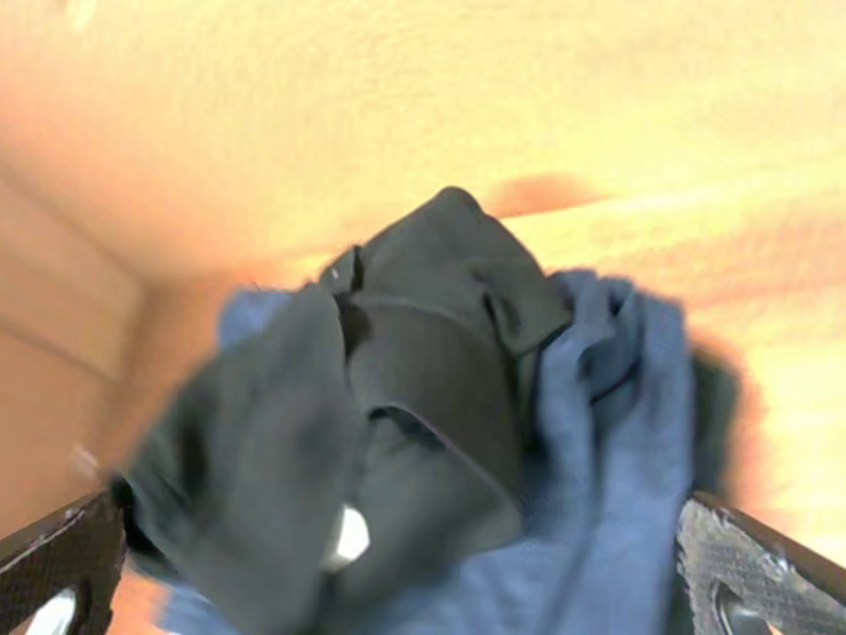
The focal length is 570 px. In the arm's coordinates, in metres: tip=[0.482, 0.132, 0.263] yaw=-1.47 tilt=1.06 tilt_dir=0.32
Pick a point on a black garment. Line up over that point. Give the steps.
Black garment: at (452, 298)
Where the gripper would land: (553, 612)
Offset right in the image ≈ -0.023 m
Offset up in the image ≈ 0.127 m
Image right, in the arm's axes = (cos(yaw), sin(yaw)) = (cos(-1.47), sin(-1.47)) = (0.101, -0.995)
Image up, in the arm's axes = (-sin(yaw), cos(yaw)) = (0.995, 0.101)
Move = offset right × image right + offset up × image up = -0.023 × (0.101, -0.995) + 0.127 × (0.995, 0.101) = (0.124, 0.036) m
Target = tip + move = (0.482, 0.132) + (0.124, 0.036) = (0.606, 0.168) m
Length of the move = √(0.124² + 0.036²) = 0.129 m
Lined up already (within 0.02 m)? 0.129 ≥ 0.02, so no
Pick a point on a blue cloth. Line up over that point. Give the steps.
Blue cloth: at (577, 581)
Where the gripper would land: (553, 612)
Offset right in the image ≈ 0.010 m
Offset up in the image ≈ 0.012 m
Image right, in the arm's axes = (cos(yaw), sin(yaw)) = (cos(-1.47), sin(-1.47)) = (0.101, -0.995)
Image up, in the arm's axes = (-sin(yaw), cos(yaw)) = (0.995, 0.101)
Move = offset right × image right + offset up × image up = 0.010 × (0.101, -0.995) + 0.012 × (0.995, 0.101) = (0.013, -0.009) m
Target = tip + move = (0.482, 0.132) + (0.013, -0.009) = (0.495, 0.123) m
Length of the move = √(0.013² + (-0.009)²) = 0.016 m
Lined up already (within 0.02 m)? 0.016 < 0.02, so yes
